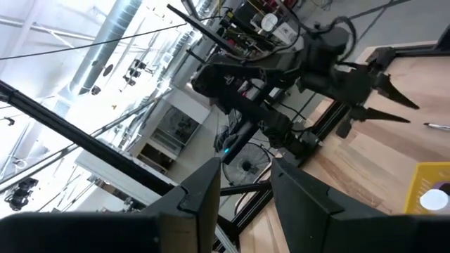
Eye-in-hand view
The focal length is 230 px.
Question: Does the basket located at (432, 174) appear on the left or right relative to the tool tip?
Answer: Pretty sure it's right.

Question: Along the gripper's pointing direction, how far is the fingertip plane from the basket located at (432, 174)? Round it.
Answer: It's 19 cm.

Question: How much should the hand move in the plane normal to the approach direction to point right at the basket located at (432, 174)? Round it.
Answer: The gripper should go 29 cm to the right and 12 cm down.

